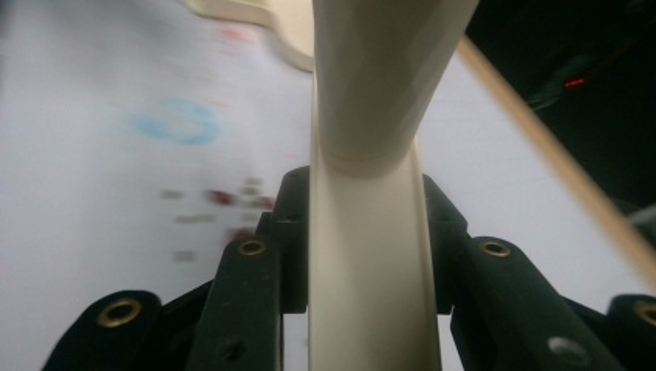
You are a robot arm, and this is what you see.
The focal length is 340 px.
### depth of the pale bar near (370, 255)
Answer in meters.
About 0.077 m from the camera.

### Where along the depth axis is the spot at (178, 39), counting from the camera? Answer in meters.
0.295 m or so.

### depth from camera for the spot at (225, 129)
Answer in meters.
The depth is 0.255 m.

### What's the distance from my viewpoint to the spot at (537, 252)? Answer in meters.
Approximately 0.298 m.

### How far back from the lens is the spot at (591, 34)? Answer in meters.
Close to 1.309 m.

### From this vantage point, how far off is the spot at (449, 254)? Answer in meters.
Estimated at 0.079 m.

